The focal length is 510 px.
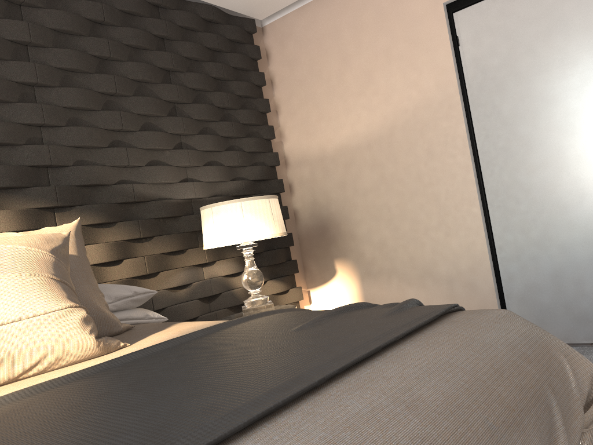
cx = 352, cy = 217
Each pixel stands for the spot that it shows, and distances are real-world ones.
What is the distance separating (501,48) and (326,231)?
1707 mm

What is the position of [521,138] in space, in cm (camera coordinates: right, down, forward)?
(97, -45, 292)

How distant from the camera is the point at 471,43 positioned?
3.04 metres

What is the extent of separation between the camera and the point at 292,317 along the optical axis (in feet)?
4.79

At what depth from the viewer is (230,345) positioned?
1180mm

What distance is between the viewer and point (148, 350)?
1.24m

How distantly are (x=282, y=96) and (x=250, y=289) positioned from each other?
1.70m

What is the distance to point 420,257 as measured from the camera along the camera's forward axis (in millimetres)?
3311

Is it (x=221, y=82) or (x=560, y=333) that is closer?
(x=560, y=333)

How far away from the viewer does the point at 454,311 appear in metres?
1.48

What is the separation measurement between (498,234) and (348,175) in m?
1.12

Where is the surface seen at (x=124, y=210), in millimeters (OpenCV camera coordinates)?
(-1220, -36, 2723)

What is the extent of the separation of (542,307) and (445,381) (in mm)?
2232

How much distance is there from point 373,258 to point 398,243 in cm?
24

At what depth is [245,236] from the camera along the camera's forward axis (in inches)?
103

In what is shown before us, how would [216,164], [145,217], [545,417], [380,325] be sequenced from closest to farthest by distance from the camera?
[545,417], [380,325], [145,217], [216,164]

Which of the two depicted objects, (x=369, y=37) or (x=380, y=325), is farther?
(x=369, y=37)

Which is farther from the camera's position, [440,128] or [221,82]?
[221,82]

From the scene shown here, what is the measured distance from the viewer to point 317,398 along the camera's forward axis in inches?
32.6

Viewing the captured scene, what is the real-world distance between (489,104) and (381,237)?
111cm

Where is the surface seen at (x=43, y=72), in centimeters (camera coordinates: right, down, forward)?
(-149, -70, 246)

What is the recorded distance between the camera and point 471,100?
3.07 m

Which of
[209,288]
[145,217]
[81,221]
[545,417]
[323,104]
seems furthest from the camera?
[323,104]
